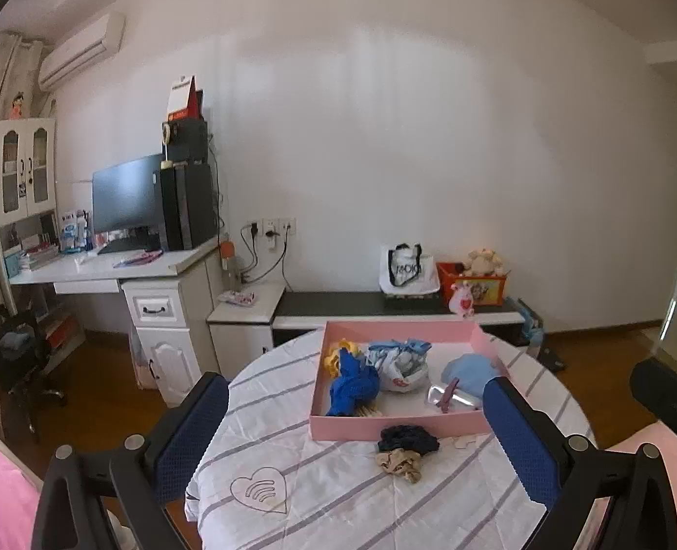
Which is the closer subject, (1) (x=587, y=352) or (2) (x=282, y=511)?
(2) (x=282, y=511)

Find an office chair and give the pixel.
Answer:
[17, 354]

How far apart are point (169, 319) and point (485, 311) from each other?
1.523 metres

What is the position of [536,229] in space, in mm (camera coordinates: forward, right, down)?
(1564, 1186, -293)

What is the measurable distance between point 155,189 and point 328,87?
3.205 feet

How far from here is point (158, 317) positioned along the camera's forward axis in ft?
3.863

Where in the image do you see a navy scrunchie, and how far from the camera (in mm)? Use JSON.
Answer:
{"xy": [408, 440], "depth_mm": 346}

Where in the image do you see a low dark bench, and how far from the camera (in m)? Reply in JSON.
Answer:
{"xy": [378, 303], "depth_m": 1.565}

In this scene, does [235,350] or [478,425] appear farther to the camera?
[235,350]

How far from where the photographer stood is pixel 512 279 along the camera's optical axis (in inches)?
66.16

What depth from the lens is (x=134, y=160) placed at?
1.361 m

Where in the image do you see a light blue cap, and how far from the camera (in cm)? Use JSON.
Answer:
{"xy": [468, 371], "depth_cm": 43.1}

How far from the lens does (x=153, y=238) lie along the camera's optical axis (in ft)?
4.730

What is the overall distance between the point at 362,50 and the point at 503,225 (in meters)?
1.244

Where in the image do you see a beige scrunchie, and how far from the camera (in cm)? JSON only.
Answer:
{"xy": [400, 464], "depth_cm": 32.2}

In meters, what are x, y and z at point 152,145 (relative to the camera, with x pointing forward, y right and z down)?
(1.463, -1.114, -0.779)

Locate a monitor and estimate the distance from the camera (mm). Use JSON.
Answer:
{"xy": [125, 203], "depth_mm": 1423}

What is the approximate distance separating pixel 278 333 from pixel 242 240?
578mm

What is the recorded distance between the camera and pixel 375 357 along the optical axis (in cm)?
47.0

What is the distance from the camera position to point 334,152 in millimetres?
1474

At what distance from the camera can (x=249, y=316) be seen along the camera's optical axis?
1386 mm

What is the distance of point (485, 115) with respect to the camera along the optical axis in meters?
1.358

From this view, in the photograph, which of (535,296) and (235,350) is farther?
(535,296)
